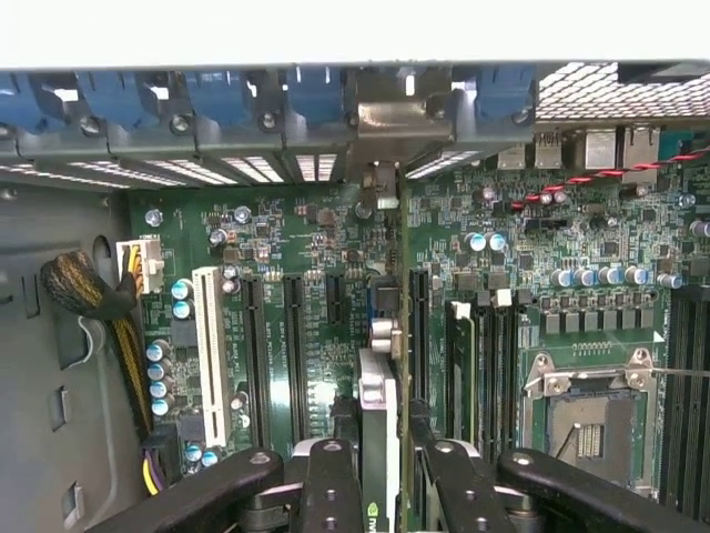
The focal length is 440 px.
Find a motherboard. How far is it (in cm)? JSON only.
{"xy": [544, 285], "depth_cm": 22.7}
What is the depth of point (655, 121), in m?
0.19
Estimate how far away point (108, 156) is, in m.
0.10
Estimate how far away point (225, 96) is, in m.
0.09
